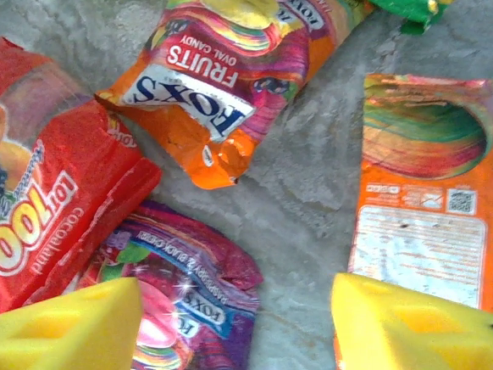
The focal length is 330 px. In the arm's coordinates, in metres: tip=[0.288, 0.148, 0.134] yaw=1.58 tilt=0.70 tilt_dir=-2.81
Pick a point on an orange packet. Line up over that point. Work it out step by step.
Orange packet: pixel (246, 30)
Going straight down, the gripper lands at: (285, 262)
Error right in the image: about -0.010 m
Error up in the image: about 0.131 m
Image right, in the arm's axes = (cos(yaw), sin(yaw)) = (cos(1.58), sin(1.58)) = (-0.009, 1.000)
Image up, in the arm's axes = (-sin(yaw), cos(yaw)) = (-1.000, -0.009)
Move = error right * image right + error up * image up = -0.010 * (-0.009, 1.000) + 0.131 * (-1.000, -0.009) = (-0.131, -0.011) m
Goal = tip + move = (0.288, 0.148) + (-0.131, -0.011) = (0.157, 0.137) m
Length of the move = sqrt((-0.131)^2 + (-0.011)^2) = 0.131 m
Lined up to begin with (within 0.02 m)? 0.131 >= 0.02, so no
